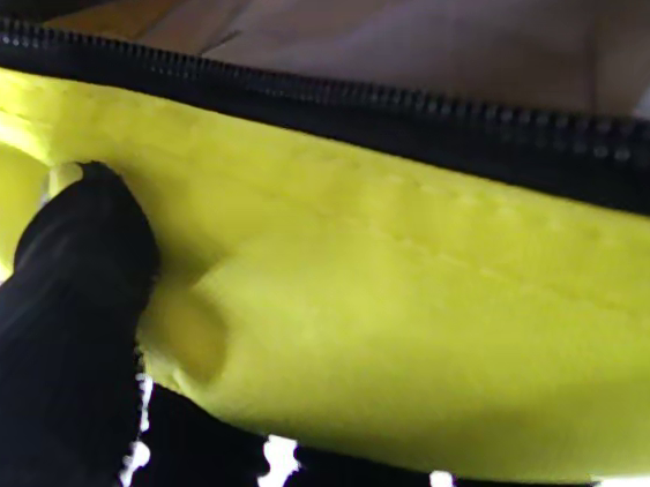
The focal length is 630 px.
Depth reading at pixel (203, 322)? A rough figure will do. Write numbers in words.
eleven centimetres
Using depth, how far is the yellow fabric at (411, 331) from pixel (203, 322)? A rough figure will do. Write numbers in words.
three centimetres
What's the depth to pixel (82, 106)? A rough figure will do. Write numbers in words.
ten centimetres
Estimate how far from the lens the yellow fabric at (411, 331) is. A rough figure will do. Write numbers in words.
nine centimetres
